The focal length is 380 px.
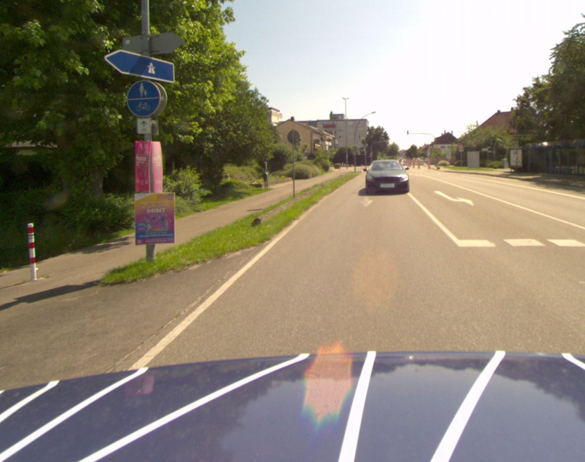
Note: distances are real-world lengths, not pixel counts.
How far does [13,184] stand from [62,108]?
14.4 meters

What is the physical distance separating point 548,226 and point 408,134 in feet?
201

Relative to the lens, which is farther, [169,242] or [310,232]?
[310,232]

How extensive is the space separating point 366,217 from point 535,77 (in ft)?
107

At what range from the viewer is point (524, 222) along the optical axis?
8.65 meters

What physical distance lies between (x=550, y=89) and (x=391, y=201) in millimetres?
17611

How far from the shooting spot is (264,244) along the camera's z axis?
25.4 feet

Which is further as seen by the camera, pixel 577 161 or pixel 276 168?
pixel 276 168

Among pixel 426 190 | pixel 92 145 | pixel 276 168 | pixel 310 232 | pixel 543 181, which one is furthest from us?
pixel 276 168

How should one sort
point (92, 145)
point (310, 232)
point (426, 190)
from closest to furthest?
1. point (310, 232)
2. point (92, 145)
3. point (426, 190)

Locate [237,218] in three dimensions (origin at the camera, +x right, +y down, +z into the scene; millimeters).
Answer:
(-1815, -531, 14601)

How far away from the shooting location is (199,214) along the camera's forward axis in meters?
16.7

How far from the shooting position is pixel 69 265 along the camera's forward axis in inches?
376

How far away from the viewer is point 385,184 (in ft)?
53.5

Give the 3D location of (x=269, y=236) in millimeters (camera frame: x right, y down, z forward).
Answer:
(-393, 80, 8459)

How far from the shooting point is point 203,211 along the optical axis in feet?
55.9

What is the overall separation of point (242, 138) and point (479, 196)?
466 inches

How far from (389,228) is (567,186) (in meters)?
16.8

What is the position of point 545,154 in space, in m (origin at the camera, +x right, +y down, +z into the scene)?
(23.63, -6.79, 30.99)

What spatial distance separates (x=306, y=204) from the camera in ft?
44.8

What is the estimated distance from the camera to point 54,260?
417 inches

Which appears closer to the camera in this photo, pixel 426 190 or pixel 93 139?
pixel 93 139

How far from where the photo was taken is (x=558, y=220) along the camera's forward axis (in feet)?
28.7
